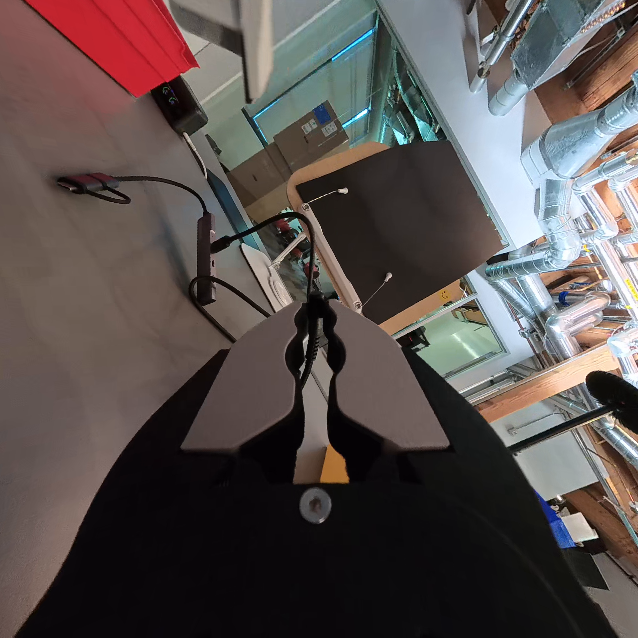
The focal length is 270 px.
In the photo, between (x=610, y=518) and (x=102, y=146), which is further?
(x=610, y=518)

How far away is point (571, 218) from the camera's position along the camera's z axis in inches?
90.41

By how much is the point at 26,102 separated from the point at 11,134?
5.2 centimetres

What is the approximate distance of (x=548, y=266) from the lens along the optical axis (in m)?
2.527

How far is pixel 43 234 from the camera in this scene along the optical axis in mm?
160

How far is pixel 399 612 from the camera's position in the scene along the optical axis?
0.039 metres

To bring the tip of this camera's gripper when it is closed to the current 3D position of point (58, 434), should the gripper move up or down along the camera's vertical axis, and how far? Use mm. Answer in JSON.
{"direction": "down", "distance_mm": 58}

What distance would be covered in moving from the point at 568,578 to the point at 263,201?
355.0cm

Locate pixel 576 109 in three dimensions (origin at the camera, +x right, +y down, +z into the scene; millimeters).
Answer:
(2322, -1888, 2412)

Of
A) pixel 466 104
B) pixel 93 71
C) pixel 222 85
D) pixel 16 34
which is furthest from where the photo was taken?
pixel 222 85

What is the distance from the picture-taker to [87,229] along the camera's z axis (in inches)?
7.56

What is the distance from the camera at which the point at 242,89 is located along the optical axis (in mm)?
2915

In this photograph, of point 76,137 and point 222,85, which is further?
point 222,85

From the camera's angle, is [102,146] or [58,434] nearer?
[58,434]

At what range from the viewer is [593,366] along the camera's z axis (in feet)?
8.359

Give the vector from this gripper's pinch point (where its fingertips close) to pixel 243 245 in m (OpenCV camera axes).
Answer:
(-0.140, -0.131, 0.359)

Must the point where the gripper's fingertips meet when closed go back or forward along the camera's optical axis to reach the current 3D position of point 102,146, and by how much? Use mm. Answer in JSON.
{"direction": "forward", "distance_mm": 112}

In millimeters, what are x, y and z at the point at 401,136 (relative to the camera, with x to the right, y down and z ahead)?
(1277, -2808, 4124)

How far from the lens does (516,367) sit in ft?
13.378

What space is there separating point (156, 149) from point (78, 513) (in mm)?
426

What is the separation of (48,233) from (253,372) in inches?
6.97

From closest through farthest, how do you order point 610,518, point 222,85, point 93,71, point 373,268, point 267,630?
point 267,630, point 93,71, point 373,268, point 222,85, point 610,518

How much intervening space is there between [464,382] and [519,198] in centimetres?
260.5

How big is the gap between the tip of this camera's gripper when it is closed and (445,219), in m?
0.520

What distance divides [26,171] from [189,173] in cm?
31.3

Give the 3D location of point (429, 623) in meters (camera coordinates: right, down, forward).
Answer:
(0.016, 0.043, 0.038)

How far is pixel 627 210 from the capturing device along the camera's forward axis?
210.8cm
